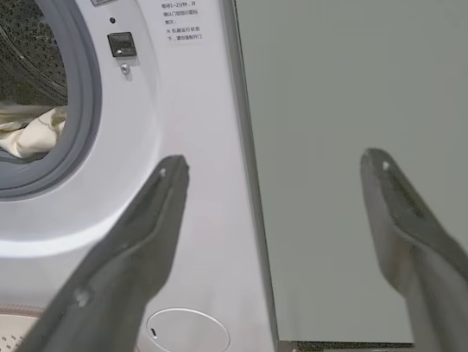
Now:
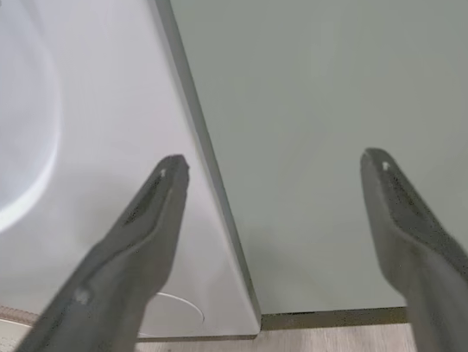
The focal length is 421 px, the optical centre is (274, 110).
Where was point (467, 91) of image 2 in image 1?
[443, 160]
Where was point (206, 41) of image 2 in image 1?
[266, 114]
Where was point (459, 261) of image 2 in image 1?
on the gripper
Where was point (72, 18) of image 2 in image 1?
[181, 93]
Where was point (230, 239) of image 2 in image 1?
[261, 266]
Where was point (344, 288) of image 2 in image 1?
[349, 319]
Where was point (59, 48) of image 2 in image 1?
[167, 111]
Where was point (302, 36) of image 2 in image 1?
[330, 115]
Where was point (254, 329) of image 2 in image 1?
out of view
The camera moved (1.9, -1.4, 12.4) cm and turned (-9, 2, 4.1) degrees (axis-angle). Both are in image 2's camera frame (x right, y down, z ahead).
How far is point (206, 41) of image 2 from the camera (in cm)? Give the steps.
Same point in image 1: (266, 114)
Lens distortion: small
Without the rotation = (266, 114) rotated by (9, -2, -4.1) degrees = (249, 49)
Parallax in x = 249 - 206 = 43 px
Pixels from centre = 249 - 274 = -25 px
Depth = (focal length · move right - pixels from centre · move ahead) / parallax = (421 · 1.9 - (-25) · 12.4) / 43 = (799.9 - (-310)) / 43 = 1109.9 / 43 = 25.8 cm
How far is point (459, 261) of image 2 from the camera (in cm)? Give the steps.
Same point in image 1: it moves with the camera, so can't triangulate
Depth by eye ≈ 7.1 cm
